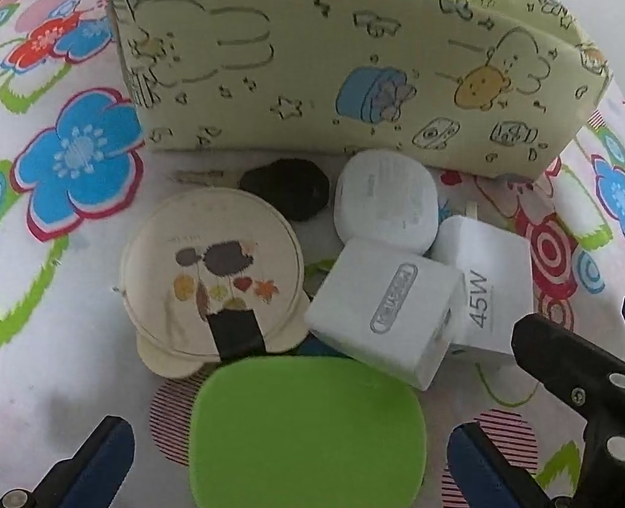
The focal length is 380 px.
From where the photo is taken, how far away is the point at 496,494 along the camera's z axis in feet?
0.22

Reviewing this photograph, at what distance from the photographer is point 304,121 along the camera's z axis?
15.3cm

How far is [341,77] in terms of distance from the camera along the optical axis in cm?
12.9

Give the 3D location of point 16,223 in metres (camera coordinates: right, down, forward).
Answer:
(-0.143, -0.021, 0.144)

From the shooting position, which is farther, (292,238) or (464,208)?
(464,208)

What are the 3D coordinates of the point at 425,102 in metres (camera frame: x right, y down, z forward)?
(0.046, -0.062, 0.139)

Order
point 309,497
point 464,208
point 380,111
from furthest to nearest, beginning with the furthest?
point 464,208 > point 380,111 > point 309,497

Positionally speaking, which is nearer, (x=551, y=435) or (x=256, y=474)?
(x=256, y=474)

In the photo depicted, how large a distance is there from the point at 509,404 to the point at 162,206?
17.9cm

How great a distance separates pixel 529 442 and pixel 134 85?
9.18 inches

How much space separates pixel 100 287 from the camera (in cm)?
14.0

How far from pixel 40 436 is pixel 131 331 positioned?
2.46 inches

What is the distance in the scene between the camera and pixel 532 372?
0.332 feet

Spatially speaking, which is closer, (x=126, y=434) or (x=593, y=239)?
(x=126, y=434)

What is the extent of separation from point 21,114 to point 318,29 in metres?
0.19

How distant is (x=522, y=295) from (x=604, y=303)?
0.10m

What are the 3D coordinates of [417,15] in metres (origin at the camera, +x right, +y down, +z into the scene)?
(0.034, -0.078, 0.101)

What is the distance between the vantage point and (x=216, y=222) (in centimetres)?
15.0

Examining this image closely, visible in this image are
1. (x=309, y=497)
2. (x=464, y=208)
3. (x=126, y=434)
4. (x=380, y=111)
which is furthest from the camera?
(x=464, y=208)

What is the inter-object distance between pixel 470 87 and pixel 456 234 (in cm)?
6.1

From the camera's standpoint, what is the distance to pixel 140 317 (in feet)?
0.43

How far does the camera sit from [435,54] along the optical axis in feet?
0.38

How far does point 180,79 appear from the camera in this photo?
0.12m
